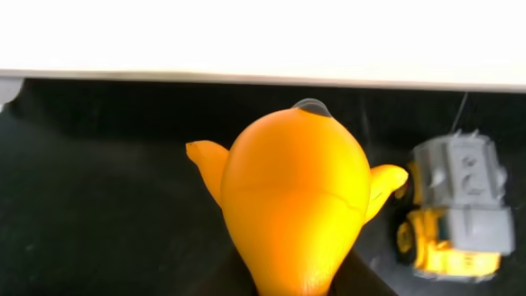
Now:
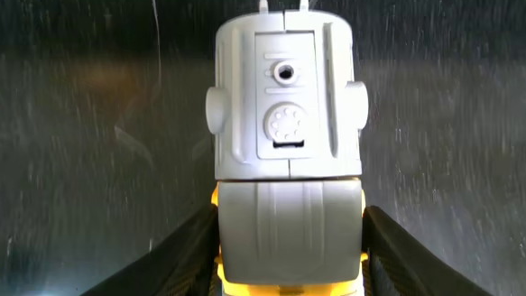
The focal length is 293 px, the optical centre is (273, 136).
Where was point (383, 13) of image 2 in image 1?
[495, 139]
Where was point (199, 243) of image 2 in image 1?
on the gripper
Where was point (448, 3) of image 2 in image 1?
out of view
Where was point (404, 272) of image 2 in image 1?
on the gripper
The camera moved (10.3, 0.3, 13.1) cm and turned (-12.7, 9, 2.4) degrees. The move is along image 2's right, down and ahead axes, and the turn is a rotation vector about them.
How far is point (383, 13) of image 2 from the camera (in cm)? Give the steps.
Match in image 1: (495, 139)
Lens distortion: small
Corrected for the turn = (495, 139) rotated by (12.7, -9, -2.4) degrees = (433, 68)
Disparity in y = 68 − 13 = 55 px
Pixels from centre = 68 − 136 = -68 px
Depth = (focal length × move down − pixels from centre × move ahead) / disparity = (293 × 0.3 − (-68) × 13.1) / 55 = (87.9 − (-890.8)) / 55 = 978.7 / 55 = 17.8 cm
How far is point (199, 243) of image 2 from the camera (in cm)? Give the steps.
Match in image 1: it moves with the camera, so can't triangulate
Estimated depth ≈ 7.4 cm
